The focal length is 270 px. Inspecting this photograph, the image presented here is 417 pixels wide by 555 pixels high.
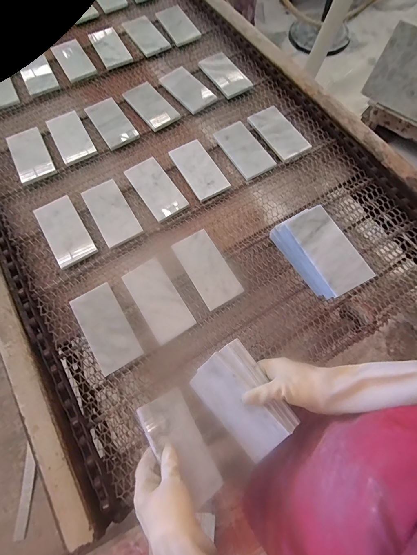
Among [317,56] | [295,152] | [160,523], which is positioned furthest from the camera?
[317,56]

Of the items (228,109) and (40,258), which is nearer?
(40,258)

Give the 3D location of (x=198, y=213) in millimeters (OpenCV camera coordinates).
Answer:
(-21, -134, 570)

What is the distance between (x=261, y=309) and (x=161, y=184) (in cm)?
33.3

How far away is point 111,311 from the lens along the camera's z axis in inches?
19.28

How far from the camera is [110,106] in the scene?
65.8 cm

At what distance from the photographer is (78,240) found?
0.542 metres

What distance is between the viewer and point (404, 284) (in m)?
0.523

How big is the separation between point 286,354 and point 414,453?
0.228 meters

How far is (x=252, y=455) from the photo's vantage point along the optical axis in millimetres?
390

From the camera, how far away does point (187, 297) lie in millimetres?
508

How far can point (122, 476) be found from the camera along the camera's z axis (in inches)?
16.64

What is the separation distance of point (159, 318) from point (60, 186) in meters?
0.379

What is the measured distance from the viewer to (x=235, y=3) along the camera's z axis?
1.649 meters

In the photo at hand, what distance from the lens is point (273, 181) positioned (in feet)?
1.954

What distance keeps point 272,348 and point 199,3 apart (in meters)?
0.995

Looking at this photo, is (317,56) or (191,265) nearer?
(191,265)

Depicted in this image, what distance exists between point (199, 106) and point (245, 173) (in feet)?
0.749

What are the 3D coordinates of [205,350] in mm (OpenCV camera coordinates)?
(-5, 129, 480)

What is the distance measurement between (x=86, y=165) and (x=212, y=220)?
315mm

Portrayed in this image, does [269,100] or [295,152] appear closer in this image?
[295,152]

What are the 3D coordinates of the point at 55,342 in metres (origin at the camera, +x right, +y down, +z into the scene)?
(-0.271, 0.116, 0.484)

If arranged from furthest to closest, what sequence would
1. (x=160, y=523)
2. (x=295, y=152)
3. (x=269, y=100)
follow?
(x=269, y=100) > (x=295, y=152) > (x=160, y=523)
